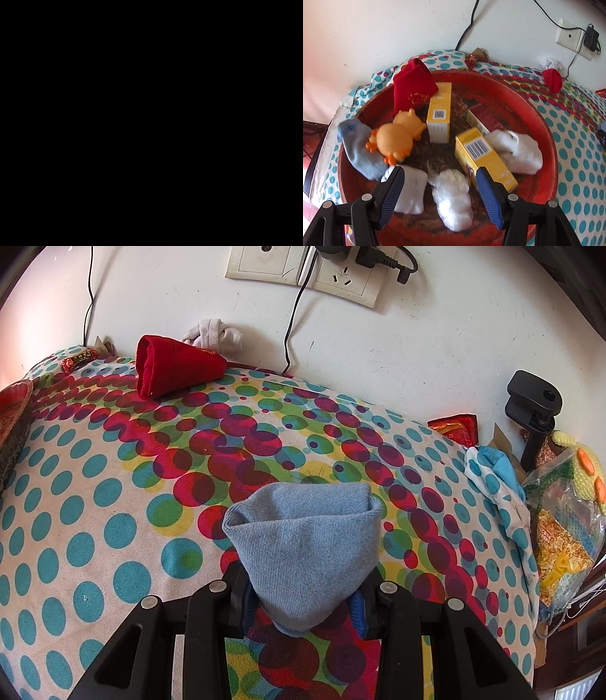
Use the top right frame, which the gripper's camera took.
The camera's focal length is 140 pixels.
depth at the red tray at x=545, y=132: 19.8 centimeters
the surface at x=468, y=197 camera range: 14.5 centimeters
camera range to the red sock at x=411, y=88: 17.9 centimeters
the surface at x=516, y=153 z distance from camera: 16.1 centimeters
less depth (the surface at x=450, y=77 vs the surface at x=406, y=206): the surface at x=406, y=206
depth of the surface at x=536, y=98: 30.1 centimeters
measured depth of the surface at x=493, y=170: 14.4 centimeters
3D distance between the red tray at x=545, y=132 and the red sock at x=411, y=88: 21.2 centimeters
